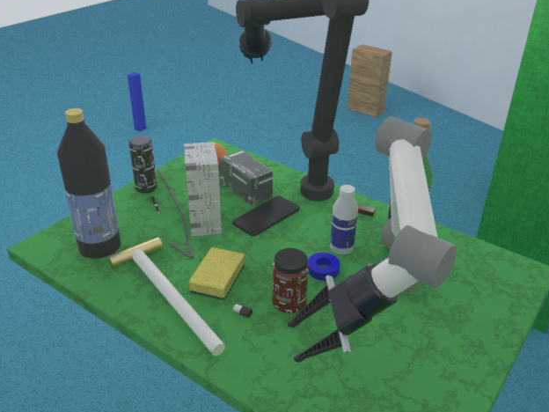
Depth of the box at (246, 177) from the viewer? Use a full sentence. In camera coordinates, the box at (246, 177) has a depth of 133.7 cm.
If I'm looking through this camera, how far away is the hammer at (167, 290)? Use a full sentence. In this image, the depth of the hammer at (167, 290) is roughly 108.5 cm.
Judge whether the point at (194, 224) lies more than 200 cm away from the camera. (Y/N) N
